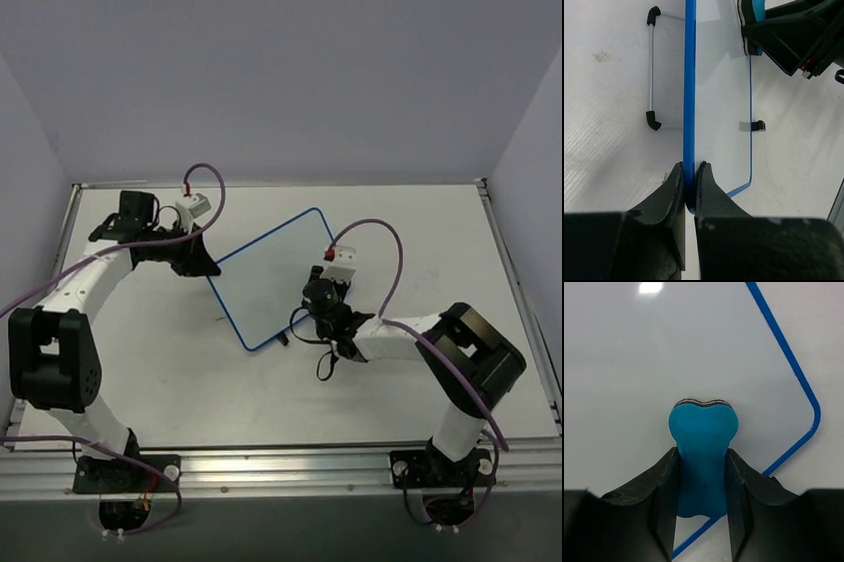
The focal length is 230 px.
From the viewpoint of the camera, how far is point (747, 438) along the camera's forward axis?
8.31 inches

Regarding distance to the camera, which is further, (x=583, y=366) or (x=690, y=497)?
(x=583, y=366)

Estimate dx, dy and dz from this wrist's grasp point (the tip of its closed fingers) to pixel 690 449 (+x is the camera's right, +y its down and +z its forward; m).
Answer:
(-0.004, -0.003, -0.019)

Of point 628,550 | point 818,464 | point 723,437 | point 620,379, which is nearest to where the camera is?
point 628,550

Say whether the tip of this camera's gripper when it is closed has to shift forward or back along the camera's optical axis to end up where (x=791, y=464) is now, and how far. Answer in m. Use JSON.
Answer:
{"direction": "forward", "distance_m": 0.047}

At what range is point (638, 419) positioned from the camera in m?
0.24

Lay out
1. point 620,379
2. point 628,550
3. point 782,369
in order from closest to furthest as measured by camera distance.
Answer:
point 628,550
point 782,369
point 620,379

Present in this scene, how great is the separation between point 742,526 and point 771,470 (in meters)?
0.12

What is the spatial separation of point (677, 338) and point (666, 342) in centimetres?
1.4

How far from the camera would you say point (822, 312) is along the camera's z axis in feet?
0.79

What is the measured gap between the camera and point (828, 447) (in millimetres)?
195

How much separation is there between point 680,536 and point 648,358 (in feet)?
0.63

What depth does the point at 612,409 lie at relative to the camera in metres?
0.25

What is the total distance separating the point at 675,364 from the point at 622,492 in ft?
0.65

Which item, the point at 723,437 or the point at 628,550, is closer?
the point at 628,550

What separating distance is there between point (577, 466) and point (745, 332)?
0.750 ft

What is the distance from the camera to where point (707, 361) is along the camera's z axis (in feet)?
0.81

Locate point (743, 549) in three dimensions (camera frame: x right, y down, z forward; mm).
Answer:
(14, 46, 82)

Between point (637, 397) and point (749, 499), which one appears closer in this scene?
point (749, 499)

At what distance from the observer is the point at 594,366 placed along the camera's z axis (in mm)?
279

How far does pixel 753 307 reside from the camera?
0.26 m

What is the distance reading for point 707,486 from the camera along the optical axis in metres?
0.14

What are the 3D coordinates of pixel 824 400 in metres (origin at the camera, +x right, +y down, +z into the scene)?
(0.110, -0.020, 0.209)

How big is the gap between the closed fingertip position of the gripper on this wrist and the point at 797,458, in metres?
0.10

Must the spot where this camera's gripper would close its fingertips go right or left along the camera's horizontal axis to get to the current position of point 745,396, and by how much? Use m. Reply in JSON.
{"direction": "right", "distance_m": 0.044}

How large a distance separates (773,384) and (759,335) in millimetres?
61

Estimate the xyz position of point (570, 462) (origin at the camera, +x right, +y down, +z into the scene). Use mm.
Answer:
(-141, 43, 240)
